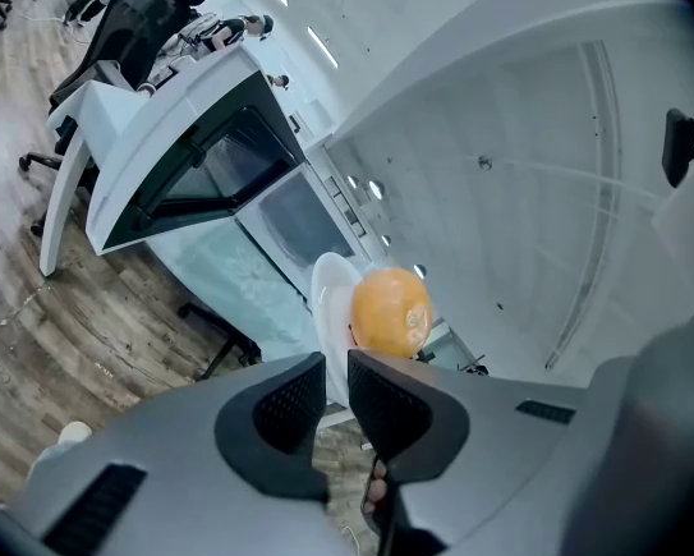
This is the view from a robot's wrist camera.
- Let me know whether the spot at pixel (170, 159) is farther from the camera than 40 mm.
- yes
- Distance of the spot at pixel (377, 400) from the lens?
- 8.8 cm
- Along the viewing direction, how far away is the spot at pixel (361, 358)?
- 10.1 cm
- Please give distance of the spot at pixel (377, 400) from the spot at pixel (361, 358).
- 2.3 cm
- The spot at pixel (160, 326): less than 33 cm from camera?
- no
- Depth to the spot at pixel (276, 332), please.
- 43.3 cm
